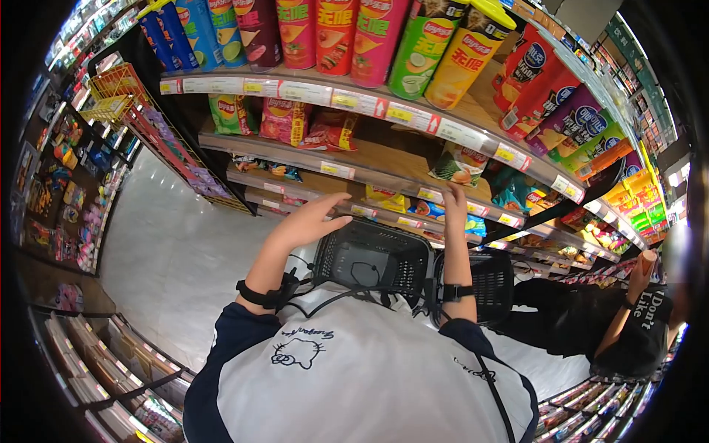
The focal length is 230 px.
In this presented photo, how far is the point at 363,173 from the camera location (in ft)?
2.02

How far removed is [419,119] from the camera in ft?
1.20

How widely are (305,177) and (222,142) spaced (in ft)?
1.14

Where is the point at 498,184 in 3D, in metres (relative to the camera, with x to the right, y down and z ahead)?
(0.442, -0.082, 0.615)

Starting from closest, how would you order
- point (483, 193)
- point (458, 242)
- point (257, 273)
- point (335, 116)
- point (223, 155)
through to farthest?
point (257, 273)
point (458, 242)
point (335, 116)
point (483, 193)
point (223, 155)

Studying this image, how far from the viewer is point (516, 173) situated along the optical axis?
53.8 centimetres

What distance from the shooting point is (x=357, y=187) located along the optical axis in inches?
34.45

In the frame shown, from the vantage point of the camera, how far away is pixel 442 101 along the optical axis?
0.34 m

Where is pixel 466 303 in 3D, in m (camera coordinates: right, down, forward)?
(0.208, 0.179, 0.376)

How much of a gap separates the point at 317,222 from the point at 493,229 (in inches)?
34.45

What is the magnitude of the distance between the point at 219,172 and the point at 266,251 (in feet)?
2.28

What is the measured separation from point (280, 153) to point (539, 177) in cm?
68.9

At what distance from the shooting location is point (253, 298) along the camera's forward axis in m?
0.31

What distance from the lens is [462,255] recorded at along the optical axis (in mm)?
410

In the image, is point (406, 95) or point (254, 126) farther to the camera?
point (254, 126)

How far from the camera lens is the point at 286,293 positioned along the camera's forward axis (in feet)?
1.23

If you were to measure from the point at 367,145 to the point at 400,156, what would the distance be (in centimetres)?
9.6

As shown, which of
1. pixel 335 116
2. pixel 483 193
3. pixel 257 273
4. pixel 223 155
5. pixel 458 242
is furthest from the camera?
pixel 223 155

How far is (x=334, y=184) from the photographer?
2.855 ft

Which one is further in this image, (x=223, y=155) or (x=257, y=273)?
(x=223, y=155)

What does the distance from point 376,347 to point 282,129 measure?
20.87 inches

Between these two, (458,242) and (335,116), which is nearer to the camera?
(458,242)

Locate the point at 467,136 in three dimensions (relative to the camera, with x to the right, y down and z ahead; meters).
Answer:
(0.202, -0.136, 0.372)
